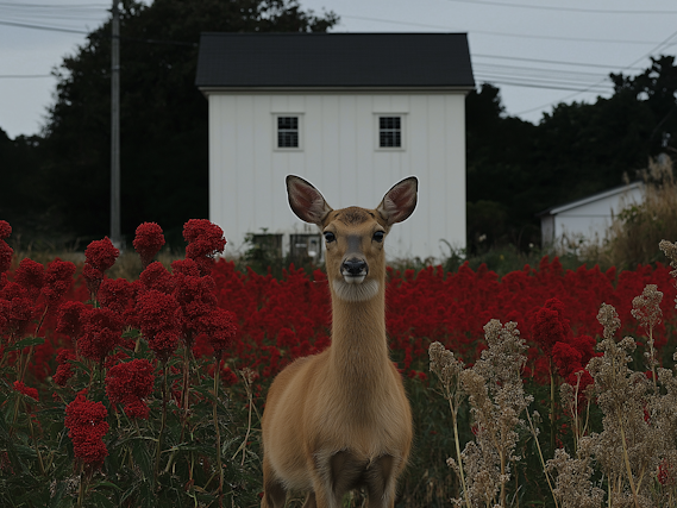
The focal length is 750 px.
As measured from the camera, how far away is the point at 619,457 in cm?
236

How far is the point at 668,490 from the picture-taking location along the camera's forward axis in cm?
260

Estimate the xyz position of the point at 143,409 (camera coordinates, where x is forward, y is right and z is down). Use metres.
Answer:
(2.46, -0.64, 0.51)

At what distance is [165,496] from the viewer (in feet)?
9.51

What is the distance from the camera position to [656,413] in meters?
2.85

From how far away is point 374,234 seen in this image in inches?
135

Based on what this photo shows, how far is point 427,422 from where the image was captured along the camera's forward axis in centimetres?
505

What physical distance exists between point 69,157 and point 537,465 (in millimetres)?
34526

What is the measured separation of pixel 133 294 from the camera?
3.30 metres

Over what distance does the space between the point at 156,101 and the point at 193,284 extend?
108ft

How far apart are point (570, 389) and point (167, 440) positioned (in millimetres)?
1640

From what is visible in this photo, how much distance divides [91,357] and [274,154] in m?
20.8

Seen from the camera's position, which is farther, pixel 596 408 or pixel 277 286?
pixel 277 286

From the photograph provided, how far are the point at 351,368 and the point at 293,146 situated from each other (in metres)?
20.8

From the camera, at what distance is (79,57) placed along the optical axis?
3555cm

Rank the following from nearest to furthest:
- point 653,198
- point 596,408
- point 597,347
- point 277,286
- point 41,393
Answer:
1. point 597,347
2. point 596,408
3. point 41,393
4. point 277,286
5. point 653,198

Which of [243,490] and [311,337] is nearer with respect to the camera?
[243,490]

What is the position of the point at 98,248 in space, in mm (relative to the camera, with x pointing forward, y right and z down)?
(3409, -1086, -27)

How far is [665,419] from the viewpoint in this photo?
248cm

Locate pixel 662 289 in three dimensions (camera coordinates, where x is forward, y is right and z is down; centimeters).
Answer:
(651, 284, 31)

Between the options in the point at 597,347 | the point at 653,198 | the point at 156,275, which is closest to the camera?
the point at 597,347

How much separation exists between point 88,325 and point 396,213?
1625 millimetres
